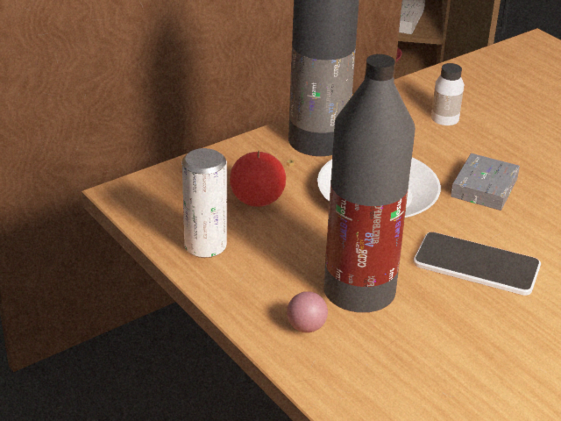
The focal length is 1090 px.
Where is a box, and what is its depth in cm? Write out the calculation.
Location: (485, 181)
Opposite edges: (458, 174), (512, 188)
Size in the image = sqrt((512 - 458)^2 + (188 - 174)^2) = 56 px
Physical size ≈ 7.4 cm
Distance = focal length * physical size / size in the image = 1090 * 7.4 / 56 = 144.0 cm
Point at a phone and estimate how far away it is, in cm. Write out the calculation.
Location: (478, 263)
Opposite edges: (419, 247), (535, 278)
Size in the image = sqrt((535 - 419)^2 + (278 - 247)^2) = 120 px
Physical size ≈ 14.8 cm
Distance = focal length * physical size / size in the image = 1090 * 14.8 / 120 = 134.4 cm
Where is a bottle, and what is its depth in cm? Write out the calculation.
Location: (368, 192)
Opposite edges: (330, 178), (408, 187)
Size in the image = sqrt((408 - 330)^2 + (187 - 178)^2) = 79 px
Physical size ≈ 8.6 cm
Distance = focal length * physical size / size in the image = 1090 * 8.6 / 79 = 118.7 cm
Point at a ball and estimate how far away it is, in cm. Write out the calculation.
Location: (307, 311)
Opposite edges: (292, 297), (321, 326)
Size in the image = sqrt((321 - 292)^2 + (326 - 297)^2) = 41 px
Physical size ≈ 4.6 cm
Distance = focal length * physical size / size in the image = 1090 * 4.6 / 41 = 122.3 cm
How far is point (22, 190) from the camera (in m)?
1.867
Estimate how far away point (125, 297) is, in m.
2.148
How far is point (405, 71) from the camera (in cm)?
304.3
